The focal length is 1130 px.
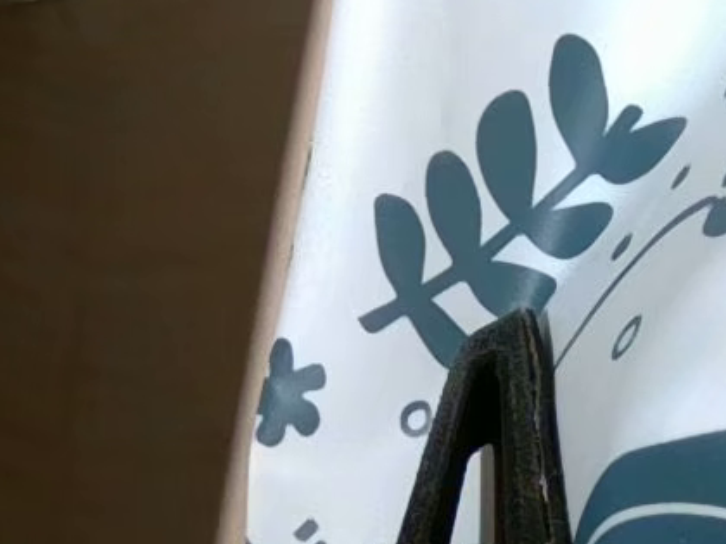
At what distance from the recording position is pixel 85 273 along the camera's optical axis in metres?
0.254

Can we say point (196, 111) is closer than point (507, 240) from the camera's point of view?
No

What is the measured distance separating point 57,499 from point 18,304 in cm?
4.7

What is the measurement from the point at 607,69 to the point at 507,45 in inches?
0.60

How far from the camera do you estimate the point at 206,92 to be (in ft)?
0.783

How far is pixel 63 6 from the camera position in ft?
0.887

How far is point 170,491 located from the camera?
0.229 m

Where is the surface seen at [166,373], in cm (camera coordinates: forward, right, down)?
(23.4, -4.0, 2.1)

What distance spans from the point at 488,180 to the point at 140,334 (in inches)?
4.26

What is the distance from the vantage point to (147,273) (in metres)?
0.242

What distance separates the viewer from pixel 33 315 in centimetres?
26.3

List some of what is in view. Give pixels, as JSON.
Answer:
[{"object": "printed bag", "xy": [652, 187]}]

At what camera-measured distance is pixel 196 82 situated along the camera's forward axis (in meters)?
0.241

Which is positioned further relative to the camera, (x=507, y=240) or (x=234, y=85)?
(x=234, y=85)

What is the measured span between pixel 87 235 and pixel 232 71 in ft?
0.167

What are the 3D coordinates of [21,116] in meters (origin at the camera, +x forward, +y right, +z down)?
(0.275, -0.079, -0.036)

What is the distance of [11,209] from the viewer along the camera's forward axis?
0.272m
